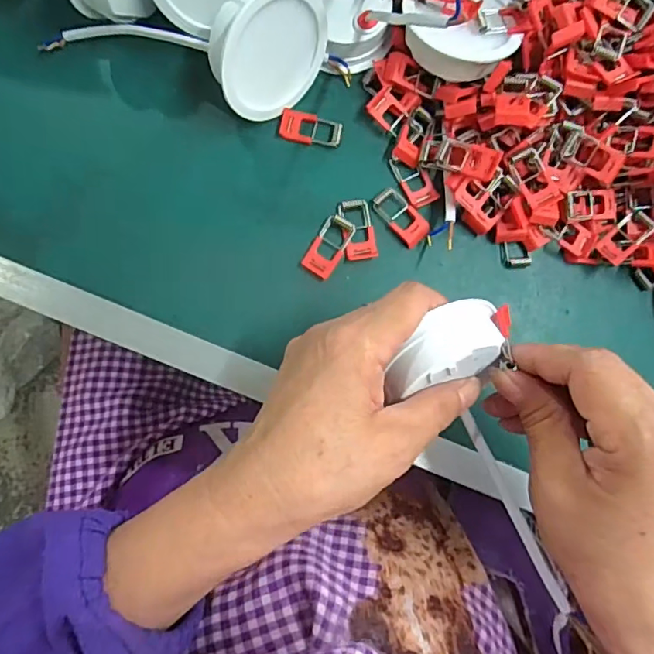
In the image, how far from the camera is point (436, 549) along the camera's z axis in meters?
0.323

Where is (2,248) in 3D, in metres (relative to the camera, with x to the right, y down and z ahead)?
(-0.178, -0.043, 0.293)

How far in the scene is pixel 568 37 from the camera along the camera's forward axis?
0.278 meters

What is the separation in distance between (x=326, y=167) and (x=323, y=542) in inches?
8.70

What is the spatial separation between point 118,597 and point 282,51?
27.2cm

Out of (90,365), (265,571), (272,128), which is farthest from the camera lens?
(90,365)

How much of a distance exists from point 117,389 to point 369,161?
10.86 inches

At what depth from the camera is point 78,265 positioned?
0.297 metres

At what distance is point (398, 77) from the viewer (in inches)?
12.22

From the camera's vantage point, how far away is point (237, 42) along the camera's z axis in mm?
260

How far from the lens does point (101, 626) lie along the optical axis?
20.0 cm

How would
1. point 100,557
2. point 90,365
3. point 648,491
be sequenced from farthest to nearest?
point 90,365, point 100,557, point 648,491

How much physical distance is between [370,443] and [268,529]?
51 mm

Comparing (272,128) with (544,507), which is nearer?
(544,507)

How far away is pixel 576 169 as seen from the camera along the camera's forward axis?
0.304m

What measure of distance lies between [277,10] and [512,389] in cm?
22.1

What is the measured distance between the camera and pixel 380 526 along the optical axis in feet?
1.050

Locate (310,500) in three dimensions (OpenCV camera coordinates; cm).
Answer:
(-0.6, 6.6, 20.5)

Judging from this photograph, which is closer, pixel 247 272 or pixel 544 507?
pixel 544 507

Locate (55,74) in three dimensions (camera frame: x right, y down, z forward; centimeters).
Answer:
(-15.7, -14.6, 30.5)

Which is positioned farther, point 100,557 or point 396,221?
point 396,221

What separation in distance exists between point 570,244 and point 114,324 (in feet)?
0.894

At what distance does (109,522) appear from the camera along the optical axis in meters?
0.237
